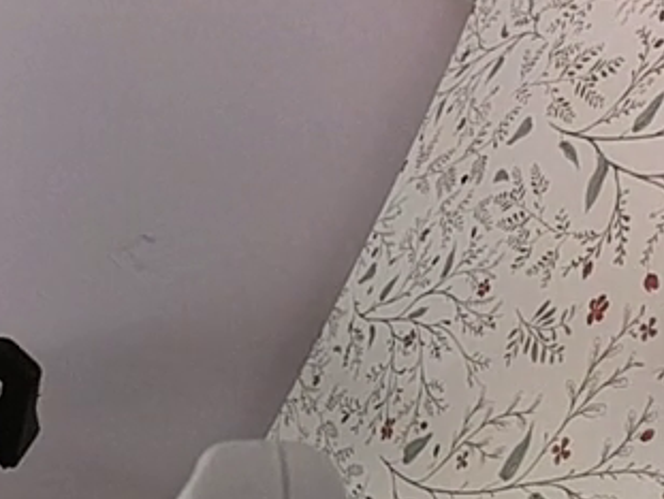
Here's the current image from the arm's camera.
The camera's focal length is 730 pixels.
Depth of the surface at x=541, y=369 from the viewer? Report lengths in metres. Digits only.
0.405

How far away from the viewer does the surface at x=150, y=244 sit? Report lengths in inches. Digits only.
29.5

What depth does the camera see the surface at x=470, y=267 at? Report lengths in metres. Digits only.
0.535

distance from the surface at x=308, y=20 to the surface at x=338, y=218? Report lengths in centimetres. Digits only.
22.2

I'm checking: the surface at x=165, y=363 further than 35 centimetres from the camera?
yep

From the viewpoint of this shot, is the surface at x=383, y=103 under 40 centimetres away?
nope

